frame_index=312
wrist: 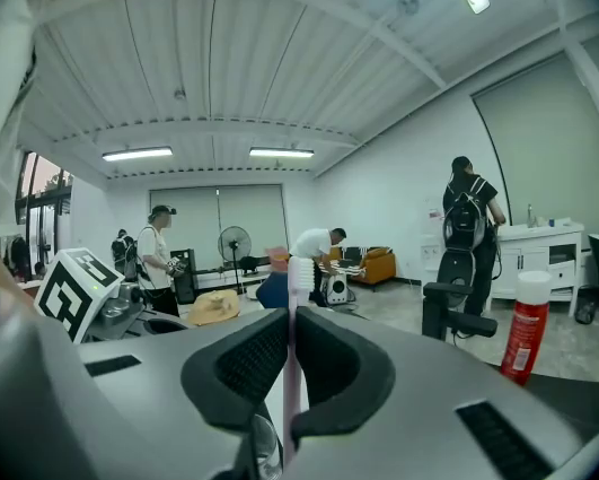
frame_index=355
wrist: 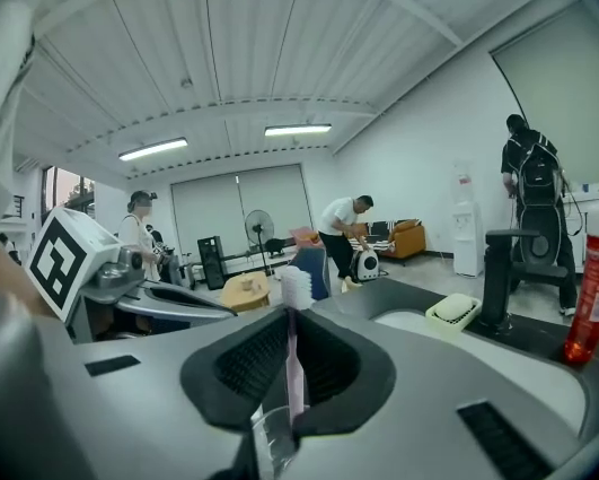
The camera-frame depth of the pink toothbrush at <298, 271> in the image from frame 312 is 12 centimetres.
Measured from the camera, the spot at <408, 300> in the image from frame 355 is 42 centimetres away.
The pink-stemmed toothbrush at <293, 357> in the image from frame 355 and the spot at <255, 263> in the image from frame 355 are 398 centimetres apart.
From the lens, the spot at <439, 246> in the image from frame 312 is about 169 centimetres away.
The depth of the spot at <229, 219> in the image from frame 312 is 400 centimetres.
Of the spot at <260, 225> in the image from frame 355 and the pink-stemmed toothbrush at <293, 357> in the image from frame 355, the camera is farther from the spot at <260, 225> in the image from frame 355.
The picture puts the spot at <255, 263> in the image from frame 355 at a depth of 392 centimetres.
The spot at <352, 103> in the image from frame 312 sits 203 centimetres from the camera.
